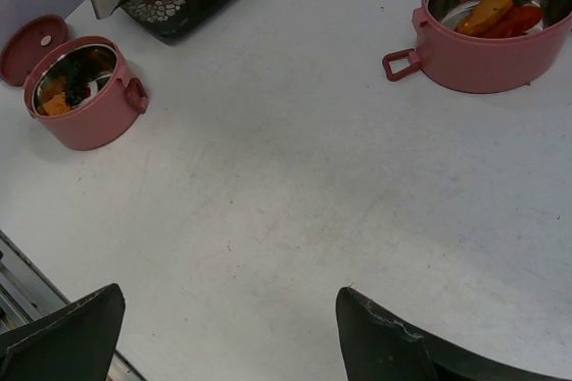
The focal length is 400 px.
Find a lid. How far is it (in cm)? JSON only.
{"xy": [42, 35], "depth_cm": 68.4}
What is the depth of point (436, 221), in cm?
38.1
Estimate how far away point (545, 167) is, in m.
0.374
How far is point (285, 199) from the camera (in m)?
0.435
